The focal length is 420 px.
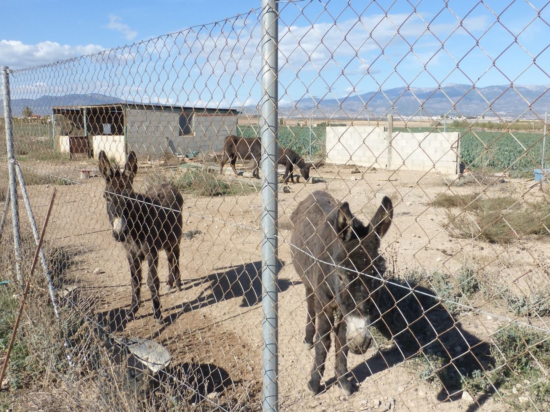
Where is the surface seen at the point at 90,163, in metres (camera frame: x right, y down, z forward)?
(-3.35, -0.77, 7.64)

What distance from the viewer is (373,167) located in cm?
1804

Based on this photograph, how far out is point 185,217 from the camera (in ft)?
32.6

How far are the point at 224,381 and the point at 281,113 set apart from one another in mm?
2535

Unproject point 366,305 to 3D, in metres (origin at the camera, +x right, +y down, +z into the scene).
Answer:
(0.65, 0.70, 3.00)

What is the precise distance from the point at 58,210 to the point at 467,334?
32.7ft

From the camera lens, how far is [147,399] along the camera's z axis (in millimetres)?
2985

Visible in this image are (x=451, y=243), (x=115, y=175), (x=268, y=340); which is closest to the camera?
(x=268, y=340)

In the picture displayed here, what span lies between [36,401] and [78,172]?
319 inches

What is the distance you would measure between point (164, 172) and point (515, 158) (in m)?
17.4

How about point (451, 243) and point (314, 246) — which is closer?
point (314, 246)

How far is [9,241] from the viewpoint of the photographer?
5.66 m

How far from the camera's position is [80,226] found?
29.9ft

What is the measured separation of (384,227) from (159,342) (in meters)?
2.55

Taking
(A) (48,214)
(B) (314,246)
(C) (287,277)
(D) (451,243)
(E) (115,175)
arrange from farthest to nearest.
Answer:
(D) (451,243) > (C) (287,277) > (E) (115,175) > (B) (314,246) > (A) (48,214)

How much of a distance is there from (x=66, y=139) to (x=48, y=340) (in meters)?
9.38

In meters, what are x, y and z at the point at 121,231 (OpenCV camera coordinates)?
(-1.64, 0.27, 4.48)

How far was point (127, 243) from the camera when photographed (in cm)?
513

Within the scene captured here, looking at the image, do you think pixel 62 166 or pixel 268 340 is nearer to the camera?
pixel 268 340

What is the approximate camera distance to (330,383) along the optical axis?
12.5 ft

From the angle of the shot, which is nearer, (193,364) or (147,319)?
(193,364)

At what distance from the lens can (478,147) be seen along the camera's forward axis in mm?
23694

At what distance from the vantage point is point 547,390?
3305mm
